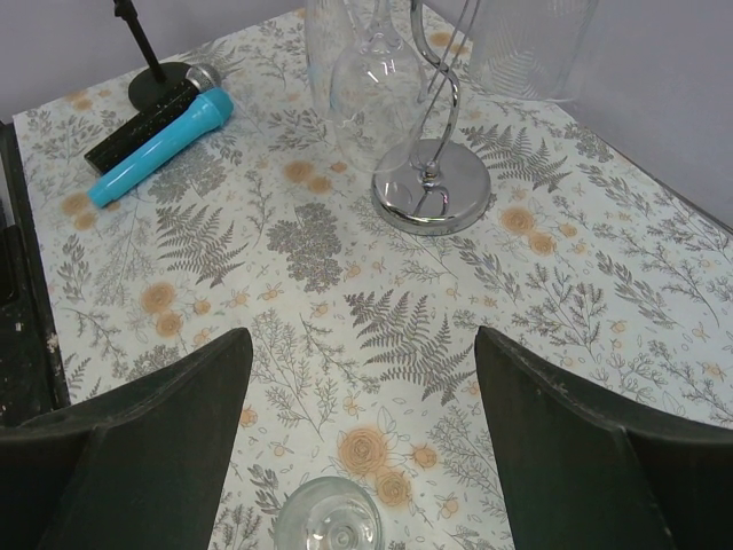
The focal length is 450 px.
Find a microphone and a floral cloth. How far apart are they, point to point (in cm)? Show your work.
Microphone: at (212, 108), depth ~ 62.4 cm
Floral cloth: at (255, 234), depth ~ 54.8 cm
Difference across the image ~ 20.1 cm
Depth difference = 62.4 - 54.8 = 7.6 cm
Distance = sqrt(difference across the image**2 + depth difference**2) = sqrt(20.1**2 + 7.6**2) = 21.5 cm
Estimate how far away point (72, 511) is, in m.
0.062
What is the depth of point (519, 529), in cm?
10.7
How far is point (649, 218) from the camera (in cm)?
52.1
